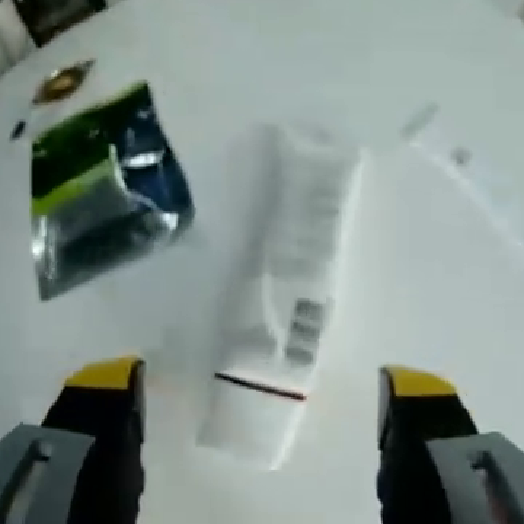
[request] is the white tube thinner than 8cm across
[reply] yes
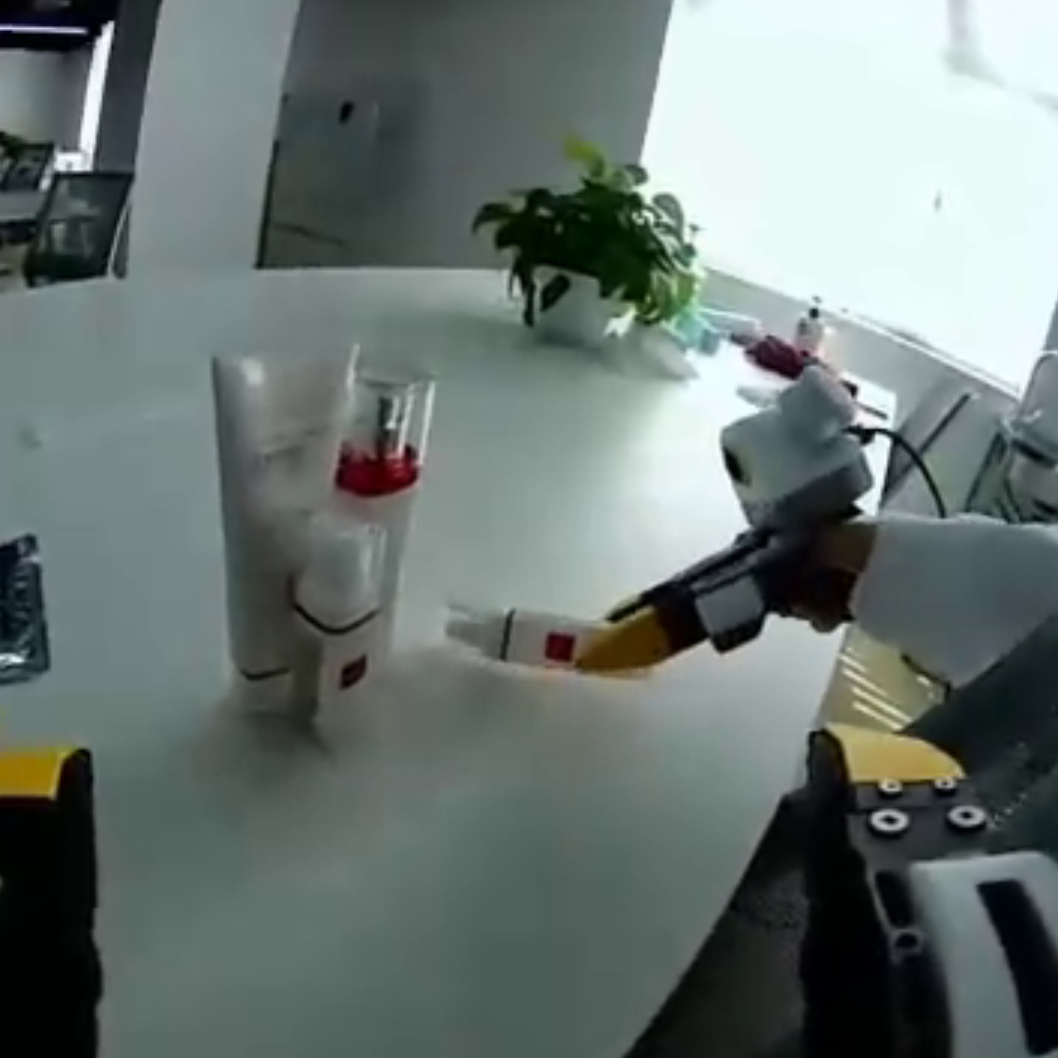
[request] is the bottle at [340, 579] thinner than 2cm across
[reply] no
